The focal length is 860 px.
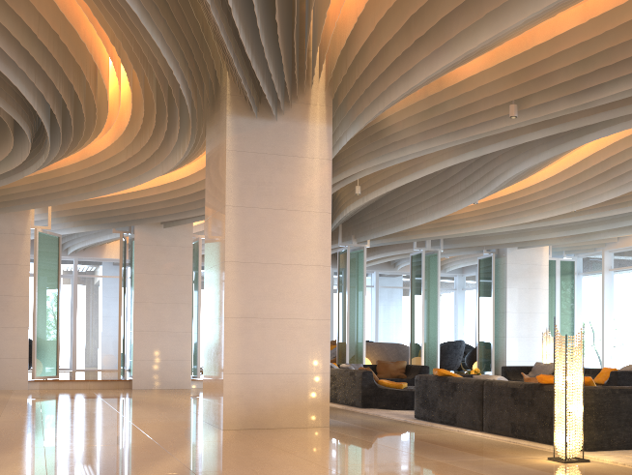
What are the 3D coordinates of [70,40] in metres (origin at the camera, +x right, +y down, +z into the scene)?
(-2.41, -1.92, 8.94)

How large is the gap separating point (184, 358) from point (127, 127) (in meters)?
7.31

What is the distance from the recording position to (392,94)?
9.11 meters

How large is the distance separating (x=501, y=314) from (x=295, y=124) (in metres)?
13.1

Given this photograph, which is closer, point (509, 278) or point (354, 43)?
point (354, 43)

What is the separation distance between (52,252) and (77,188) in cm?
419

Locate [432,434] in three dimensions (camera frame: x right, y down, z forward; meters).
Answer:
(1.24, 2.10, 8.95)

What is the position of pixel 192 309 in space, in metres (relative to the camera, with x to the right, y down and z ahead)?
(-2.83, 1.66, 19.98)

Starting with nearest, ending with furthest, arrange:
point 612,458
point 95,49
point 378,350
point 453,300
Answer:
point 612,458, point 95,49, point 378,350, point 453,300

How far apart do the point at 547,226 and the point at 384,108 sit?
10.6 m

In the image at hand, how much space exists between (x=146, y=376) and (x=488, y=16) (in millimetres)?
13356

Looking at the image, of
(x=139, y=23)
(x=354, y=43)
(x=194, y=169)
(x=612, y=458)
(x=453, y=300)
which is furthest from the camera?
(x=453, y=300)

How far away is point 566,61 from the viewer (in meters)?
8.62

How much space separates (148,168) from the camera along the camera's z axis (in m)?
13.4

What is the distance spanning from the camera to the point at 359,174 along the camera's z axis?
13168 mm

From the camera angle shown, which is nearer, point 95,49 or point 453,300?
point 95,49

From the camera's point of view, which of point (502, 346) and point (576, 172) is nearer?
point (576, 172)

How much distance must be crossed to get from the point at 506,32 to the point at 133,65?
400 cm

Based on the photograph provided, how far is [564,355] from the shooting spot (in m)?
7.00

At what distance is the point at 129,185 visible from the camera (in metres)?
14.4

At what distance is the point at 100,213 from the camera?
18870 millimetres

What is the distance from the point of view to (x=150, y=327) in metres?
18.8

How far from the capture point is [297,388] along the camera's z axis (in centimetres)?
976
